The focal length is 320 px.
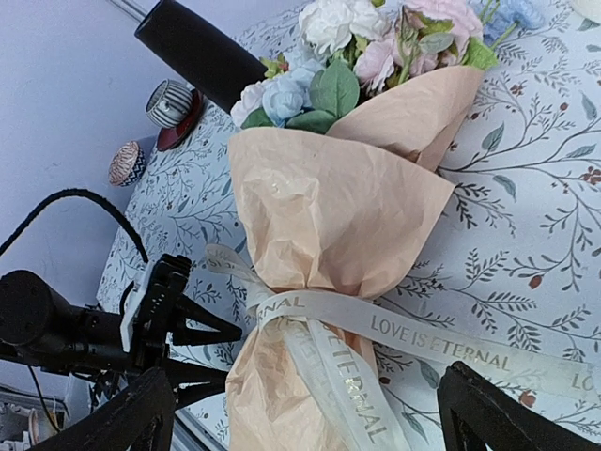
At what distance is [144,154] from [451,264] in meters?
0.699

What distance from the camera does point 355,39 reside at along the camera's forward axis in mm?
238

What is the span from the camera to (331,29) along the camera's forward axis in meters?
0.232

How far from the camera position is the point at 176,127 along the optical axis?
61.0 centimetres

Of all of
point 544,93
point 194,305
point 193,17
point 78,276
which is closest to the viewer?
point 544,93

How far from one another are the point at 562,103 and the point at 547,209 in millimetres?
100

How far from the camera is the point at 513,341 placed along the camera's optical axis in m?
0.171

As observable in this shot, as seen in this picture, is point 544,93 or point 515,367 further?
point 544,93

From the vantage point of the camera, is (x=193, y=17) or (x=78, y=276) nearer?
(x=193, y=17)

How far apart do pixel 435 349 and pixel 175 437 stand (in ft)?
1.099

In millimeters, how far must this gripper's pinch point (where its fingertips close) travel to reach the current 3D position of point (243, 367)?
122

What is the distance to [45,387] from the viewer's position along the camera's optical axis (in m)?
0.559

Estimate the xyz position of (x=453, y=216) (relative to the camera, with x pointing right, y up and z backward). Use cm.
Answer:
(11.8, 0.5, -23.1)

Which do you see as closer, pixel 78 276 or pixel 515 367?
pixel 515 367

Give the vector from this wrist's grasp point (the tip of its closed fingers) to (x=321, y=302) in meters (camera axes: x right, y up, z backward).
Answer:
(0.010, 0.007, -0.087)

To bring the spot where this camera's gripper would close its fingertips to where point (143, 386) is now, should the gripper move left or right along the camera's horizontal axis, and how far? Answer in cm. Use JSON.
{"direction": "left", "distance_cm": 4.8}

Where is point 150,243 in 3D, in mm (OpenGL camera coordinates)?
(-268, -36, -523)

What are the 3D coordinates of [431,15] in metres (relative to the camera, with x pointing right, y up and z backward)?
(0.100, 0.160, -0.197)

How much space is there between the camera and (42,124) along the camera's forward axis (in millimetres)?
540

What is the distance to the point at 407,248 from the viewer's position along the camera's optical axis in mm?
197

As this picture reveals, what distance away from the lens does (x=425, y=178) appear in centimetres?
19.1

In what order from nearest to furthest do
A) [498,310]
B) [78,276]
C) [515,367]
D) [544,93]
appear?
1. [515,367]
2. [498,310]
3. [544,93]
4. [78,276]

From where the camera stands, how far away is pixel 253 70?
43.2 cm

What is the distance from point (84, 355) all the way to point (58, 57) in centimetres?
71.4

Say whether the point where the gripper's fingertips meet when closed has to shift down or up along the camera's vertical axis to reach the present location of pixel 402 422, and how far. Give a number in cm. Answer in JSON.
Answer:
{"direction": "down", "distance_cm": 9.2}

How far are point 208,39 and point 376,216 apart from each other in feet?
1.162

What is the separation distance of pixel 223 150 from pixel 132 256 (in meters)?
0.280
